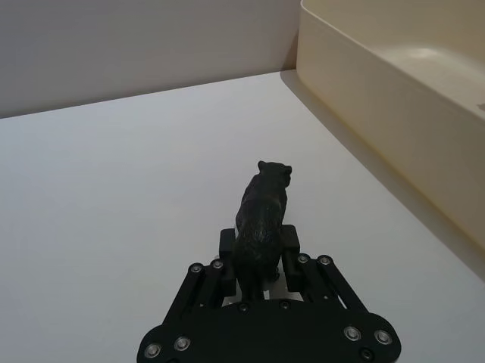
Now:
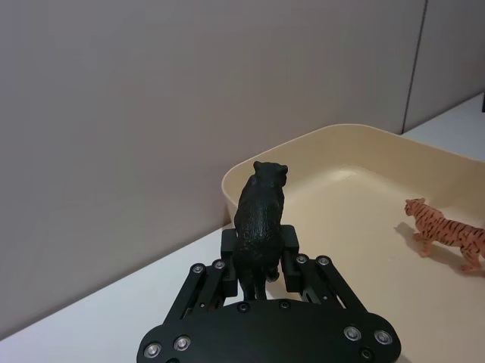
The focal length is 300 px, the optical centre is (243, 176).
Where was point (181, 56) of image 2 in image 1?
out of view
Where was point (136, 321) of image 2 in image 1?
[180, 120]
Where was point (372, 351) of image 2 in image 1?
on the gripper
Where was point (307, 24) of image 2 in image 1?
out of view
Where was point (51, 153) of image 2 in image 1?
out of view
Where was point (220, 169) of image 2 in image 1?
out of view
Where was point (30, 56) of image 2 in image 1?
out of view
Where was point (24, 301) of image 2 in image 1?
[72, 72]
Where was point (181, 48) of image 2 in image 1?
out of view
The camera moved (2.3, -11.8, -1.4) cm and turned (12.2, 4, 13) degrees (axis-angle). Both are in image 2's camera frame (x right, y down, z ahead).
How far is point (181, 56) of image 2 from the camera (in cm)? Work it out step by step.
In image 1: out of view, so can't triangulate
Estimated depth ~ 27.4 cm
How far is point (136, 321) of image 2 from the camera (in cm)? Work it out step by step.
In image 1: (180, 120)
Lens distortion: small
Corrected for the turn = (180, 120) rotated by (-12.2, -4, -13) degrees = (155, 202)
Disparity in y = 202 - 321 = -119 px
Pixels from centre = 202 - 176 = 26 px
Depth = (focal length * move down - pixels from centre * move ahead) / disparity = (300 * (-11.8) - 26 * (-1.4)) / (-119) = (-3540 - (-36.4)) / (-119) = -3503.6 / (-119) = 29.4 cm
